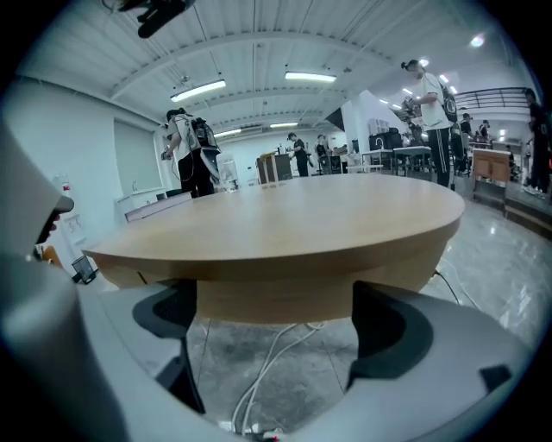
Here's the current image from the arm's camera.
### Depth estimate for the point at (x=249, y=121), please.
410 centimeters.

### Guess how far the point at (x=180, y=253) is from the lens.
Approximately 7 centimeters.

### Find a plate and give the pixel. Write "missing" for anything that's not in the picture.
missing

### Find any table. Give the pixel, then the depth in centimetres. Write "missing" for anything that's not in the picture.
(x=276, y=233), 7 centimeters

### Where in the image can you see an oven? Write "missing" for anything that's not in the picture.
missing

